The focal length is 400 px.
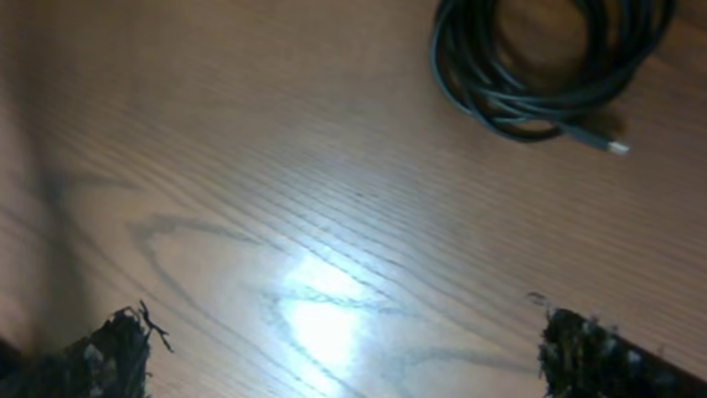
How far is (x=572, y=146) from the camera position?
0.743 ft

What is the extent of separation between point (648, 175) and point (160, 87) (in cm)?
30.3

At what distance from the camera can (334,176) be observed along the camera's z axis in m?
0.257

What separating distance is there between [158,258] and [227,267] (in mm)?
58

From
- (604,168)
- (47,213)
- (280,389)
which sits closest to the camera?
(604,168)

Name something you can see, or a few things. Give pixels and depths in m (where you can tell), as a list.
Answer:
- bench [289,206]: 0.266 m
- coiled black cable [551,57]

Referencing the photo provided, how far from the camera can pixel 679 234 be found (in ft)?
0.728

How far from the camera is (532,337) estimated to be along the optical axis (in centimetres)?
24.6

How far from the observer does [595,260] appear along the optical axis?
0.233m

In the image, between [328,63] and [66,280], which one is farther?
[66,280]

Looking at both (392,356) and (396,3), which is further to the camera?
(392,356)

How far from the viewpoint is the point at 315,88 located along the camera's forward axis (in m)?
0.251

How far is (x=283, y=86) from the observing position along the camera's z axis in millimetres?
255

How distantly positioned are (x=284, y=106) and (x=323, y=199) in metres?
0.064

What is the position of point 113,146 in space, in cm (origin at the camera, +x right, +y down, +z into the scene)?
(-17.7, -3.9, 28.8)

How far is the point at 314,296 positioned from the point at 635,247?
192mm

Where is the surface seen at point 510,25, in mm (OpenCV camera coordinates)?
(85, -95, 224)

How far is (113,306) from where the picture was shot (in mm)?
310
